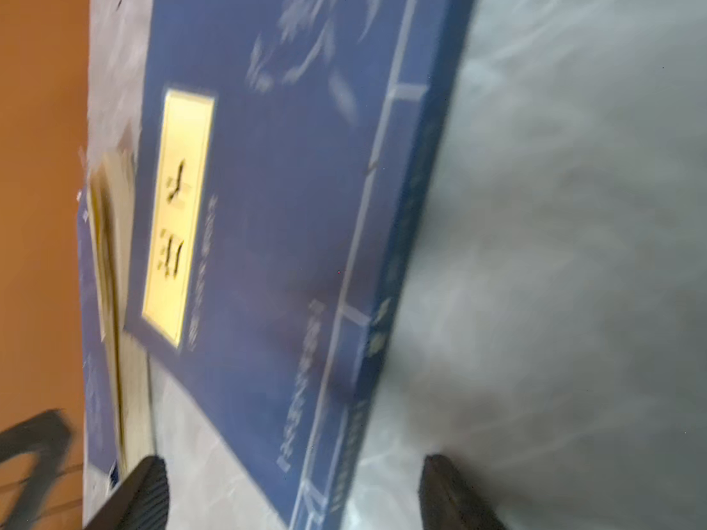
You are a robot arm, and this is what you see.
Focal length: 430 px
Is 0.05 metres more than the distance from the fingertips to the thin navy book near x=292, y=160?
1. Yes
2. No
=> 2. No
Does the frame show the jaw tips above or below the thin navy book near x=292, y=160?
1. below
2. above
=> 1. below
